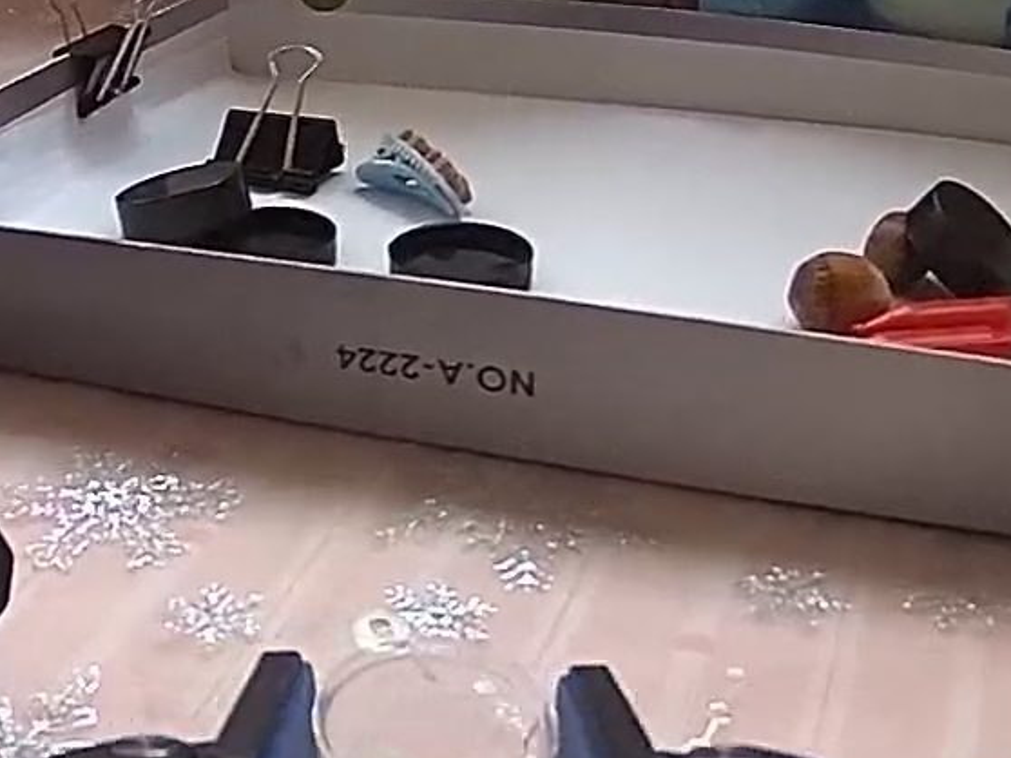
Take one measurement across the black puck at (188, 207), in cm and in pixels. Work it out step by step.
Actual span ≈ 3.3 cm
Edge pixels: (119, 227), (247, 191)
Span in pixels = √((247 - 119)² + (227 - 191)²) = 133 px
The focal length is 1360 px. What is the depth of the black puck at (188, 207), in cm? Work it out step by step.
Distance from the camera = focal length · actual span / span in pixels = 1360 · 3.3 / 133 = 33.7 cm
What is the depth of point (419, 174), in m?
0.35
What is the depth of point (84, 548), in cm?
23.2
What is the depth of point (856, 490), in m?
0.24
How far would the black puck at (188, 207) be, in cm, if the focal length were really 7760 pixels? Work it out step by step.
Distance from the camera = focal length · actual span / span in pixels = 7760 · 3.3 / 133 = 192.5 cm
